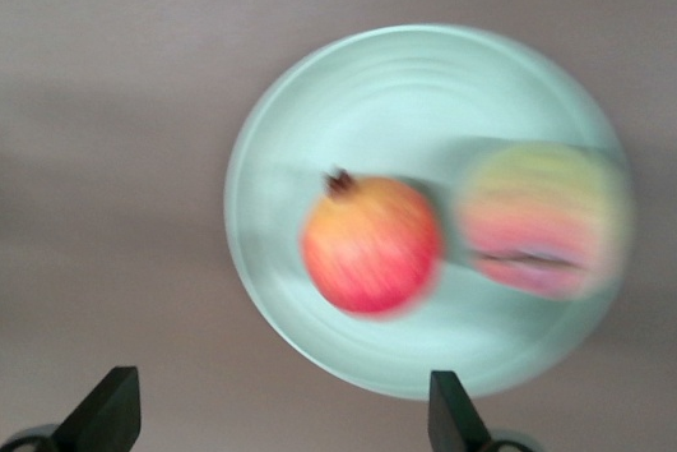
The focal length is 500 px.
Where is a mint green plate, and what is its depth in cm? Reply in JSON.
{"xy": [402, 102], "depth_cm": 28.6}
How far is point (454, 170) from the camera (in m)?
0.290
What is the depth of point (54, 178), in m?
0.362
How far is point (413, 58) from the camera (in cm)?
27.4
